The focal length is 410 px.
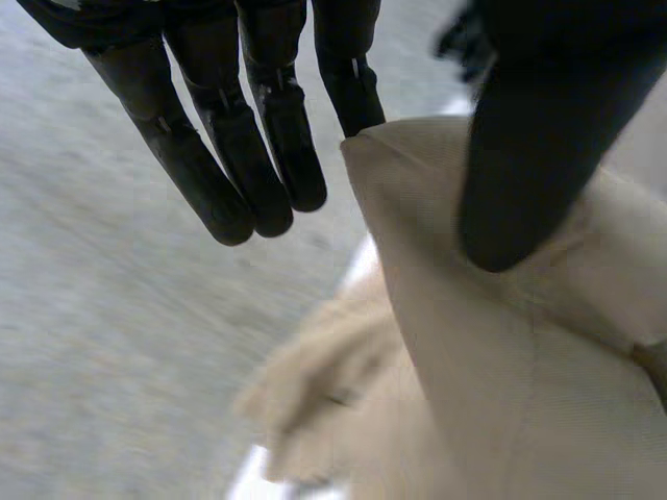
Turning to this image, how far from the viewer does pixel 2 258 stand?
47.0 cm

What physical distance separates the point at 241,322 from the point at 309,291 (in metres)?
0.121

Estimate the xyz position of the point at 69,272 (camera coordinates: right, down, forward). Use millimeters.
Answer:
(-325, 23, 497)

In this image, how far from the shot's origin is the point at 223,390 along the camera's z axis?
1.760 feet

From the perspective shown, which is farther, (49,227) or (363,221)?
(363,221)

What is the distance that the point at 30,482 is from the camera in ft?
1.367

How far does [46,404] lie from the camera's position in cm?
44.3

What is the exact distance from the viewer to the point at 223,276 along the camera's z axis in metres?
0.591

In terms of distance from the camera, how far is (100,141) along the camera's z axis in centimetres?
57.2

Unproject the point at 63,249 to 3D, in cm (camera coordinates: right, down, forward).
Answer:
(-33.6, -0.5, 50.3)

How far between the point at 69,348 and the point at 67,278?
8.5 cm

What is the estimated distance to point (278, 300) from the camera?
2.032 feet

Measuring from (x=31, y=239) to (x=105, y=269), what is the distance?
88 mm

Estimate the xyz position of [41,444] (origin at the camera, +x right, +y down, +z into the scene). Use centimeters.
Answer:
(-31.1, 20.3, 43.0)

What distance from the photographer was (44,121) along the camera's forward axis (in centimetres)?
54.5

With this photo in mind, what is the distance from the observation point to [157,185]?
1.937ft

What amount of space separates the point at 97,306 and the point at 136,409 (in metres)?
0.134

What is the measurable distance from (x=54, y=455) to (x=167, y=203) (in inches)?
13.09

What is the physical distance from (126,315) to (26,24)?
0.447 metres

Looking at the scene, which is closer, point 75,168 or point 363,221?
point 75,168
